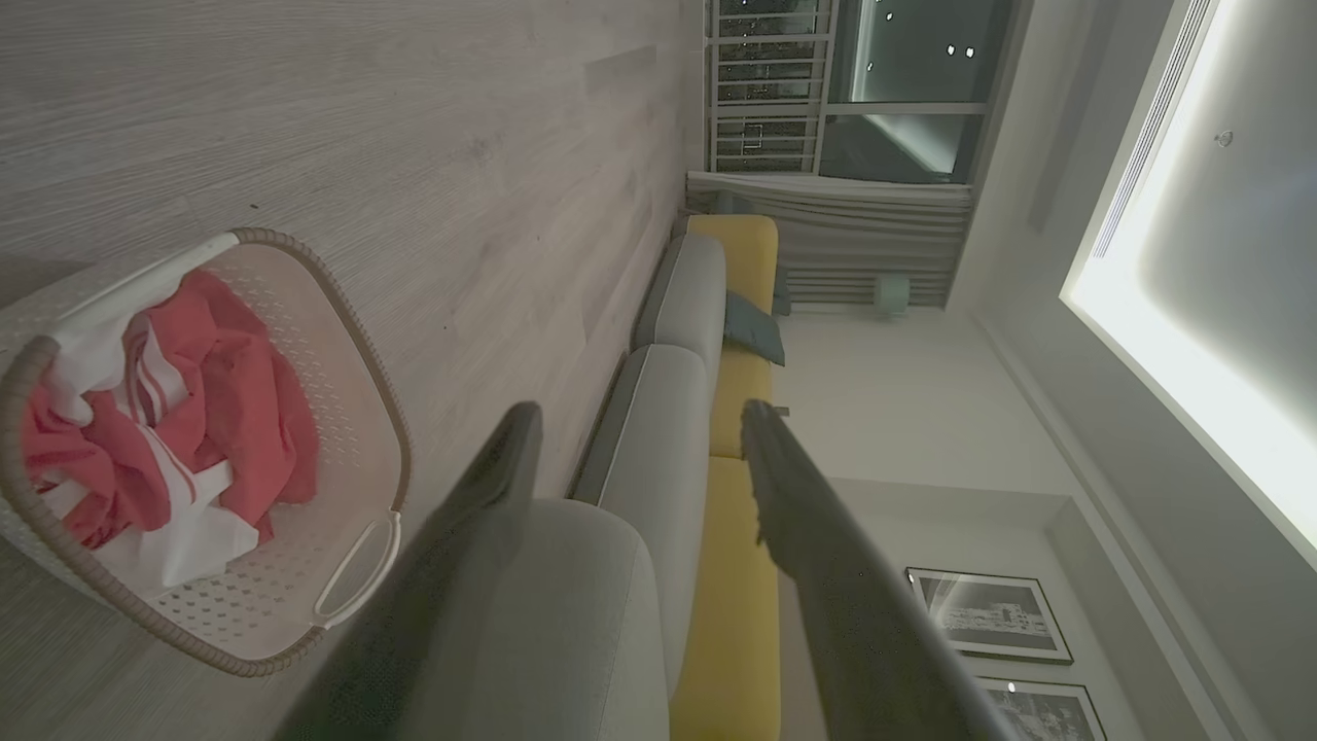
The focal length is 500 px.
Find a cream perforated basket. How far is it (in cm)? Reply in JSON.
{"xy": [244, 619], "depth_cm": 38.2}
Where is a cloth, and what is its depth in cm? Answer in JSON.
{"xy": [171, 423], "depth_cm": 35.6}
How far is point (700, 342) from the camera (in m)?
2.175
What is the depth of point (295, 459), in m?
0.473
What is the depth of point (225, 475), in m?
0.393
